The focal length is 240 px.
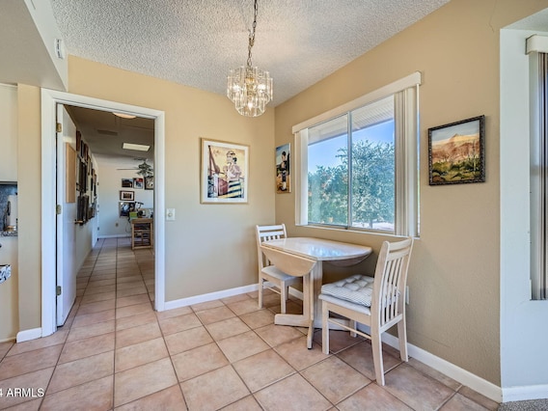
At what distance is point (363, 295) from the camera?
5.20 feet

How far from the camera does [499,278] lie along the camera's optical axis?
4.29ft

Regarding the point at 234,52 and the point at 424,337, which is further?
the point at 234,52

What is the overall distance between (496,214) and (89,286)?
14.6 feet

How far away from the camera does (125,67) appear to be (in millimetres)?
2389

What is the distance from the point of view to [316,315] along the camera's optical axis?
2.12 meters

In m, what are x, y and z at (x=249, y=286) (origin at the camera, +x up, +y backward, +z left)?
(-1.05, -3.14, 0.31)

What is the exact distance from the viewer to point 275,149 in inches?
131

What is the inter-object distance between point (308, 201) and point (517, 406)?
2218 millimetres

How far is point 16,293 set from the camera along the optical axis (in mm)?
2085

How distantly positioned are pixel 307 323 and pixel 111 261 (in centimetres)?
431

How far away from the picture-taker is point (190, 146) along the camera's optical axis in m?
2.76

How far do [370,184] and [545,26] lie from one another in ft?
4.48

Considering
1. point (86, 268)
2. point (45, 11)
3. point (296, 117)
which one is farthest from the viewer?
point (86, 268)

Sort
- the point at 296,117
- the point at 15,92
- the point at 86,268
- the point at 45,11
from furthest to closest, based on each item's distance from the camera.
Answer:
the point at 86,268 > the point at 296,117 > the point at 15,92 > the point at 45,11

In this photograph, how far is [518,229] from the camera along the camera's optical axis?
132cm

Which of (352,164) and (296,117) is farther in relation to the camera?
(296,117)

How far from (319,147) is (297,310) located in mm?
1833

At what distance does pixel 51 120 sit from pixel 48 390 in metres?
2.02

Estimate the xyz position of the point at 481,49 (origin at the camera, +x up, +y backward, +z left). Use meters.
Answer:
(0.93, -1.37, -1.25)

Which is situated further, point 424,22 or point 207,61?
point 207,61

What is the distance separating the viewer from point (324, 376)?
5.06ft

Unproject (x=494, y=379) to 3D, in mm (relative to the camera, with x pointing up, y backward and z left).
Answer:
(-1003, -1315, -1273)
